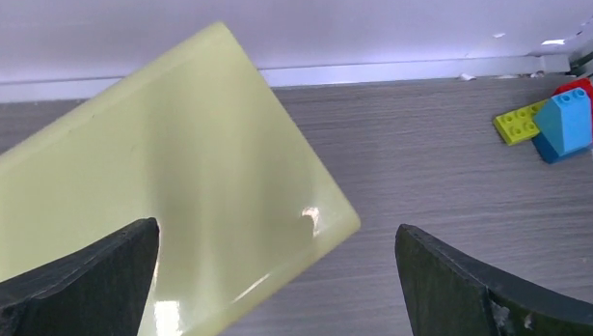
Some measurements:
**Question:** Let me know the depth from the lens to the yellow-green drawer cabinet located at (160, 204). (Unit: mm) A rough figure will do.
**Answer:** It's roughly 215 mm from the lens.

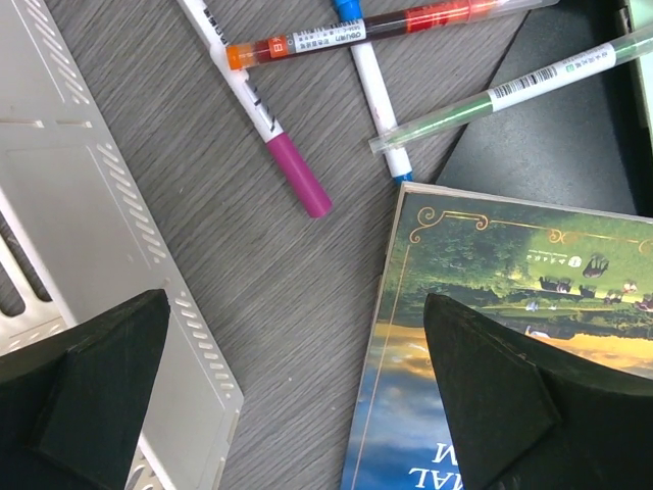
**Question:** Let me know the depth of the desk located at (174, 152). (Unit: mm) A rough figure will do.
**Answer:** It's roughly 213 mm from the lens.

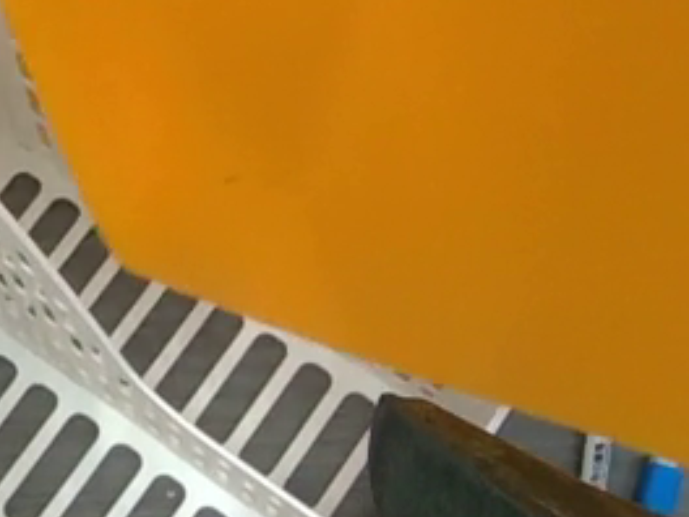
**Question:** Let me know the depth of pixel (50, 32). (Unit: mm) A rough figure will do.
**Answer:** It's roughly 284 mm from the lens.

